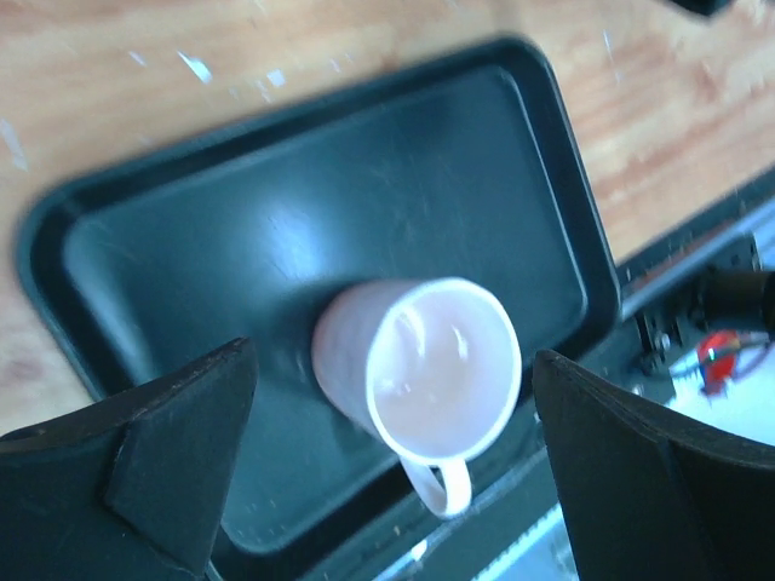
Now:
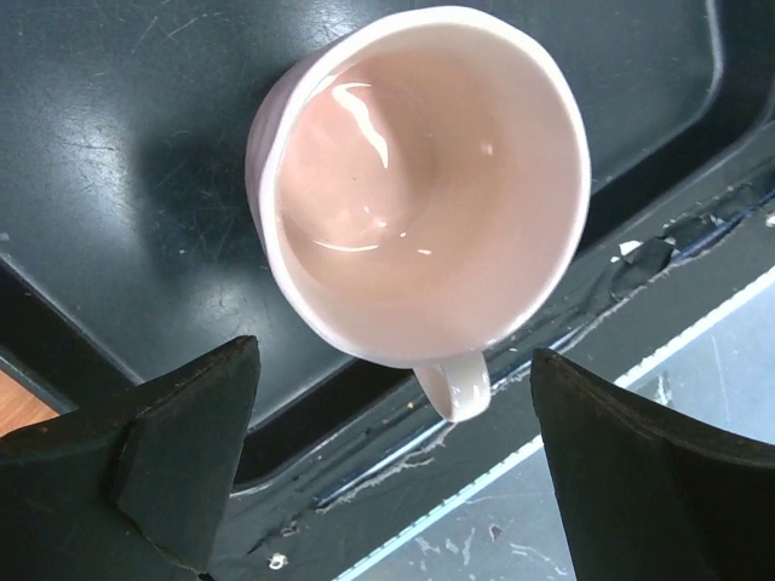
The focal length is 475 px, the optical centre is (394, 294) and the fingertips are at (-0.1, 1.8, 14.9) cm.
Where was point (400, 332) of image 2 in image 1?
[421, 445]
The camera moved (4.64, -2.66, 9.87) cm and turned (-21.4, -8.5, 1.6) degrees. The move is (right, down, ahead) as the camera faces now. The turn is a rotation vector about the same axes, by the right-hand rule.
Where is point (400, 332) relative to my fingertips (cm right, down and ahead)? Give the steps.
In image 1: (421, 445)
Lens distortion: small
With the camera's turn undone = (421, 445) rotated by (21.4, 8.5, -1.6) degrees = (492, 262)
Shift in x = 492 - 400 = 92 px
Pixels from centre = 492 - 394 = 98 px
Depth = (focal length * move right - pixels from centre * move ahead) / shift = (475 * 4.64 - 98 * 9.87) / 92 = (2204 - 967.26) / 92 = 1236.74 / 92 = 13.4 cm
Right of the camera = (x - centre x) * depth / focal length = (400 - 394) * 13.4 / 475 = 0.2 cm
Down from the camera = (y - centre y) * depth / focal length = (332 - 294) * 13.4 / 475 = 1.1 cm
Offset = (right, down, depth) - fingertips = (0.2, 1.1, 13.4) - (-0.1, 1.8, 14.9) = (0.3, -0.7, -1.5) cm
Between the fingers? maybe
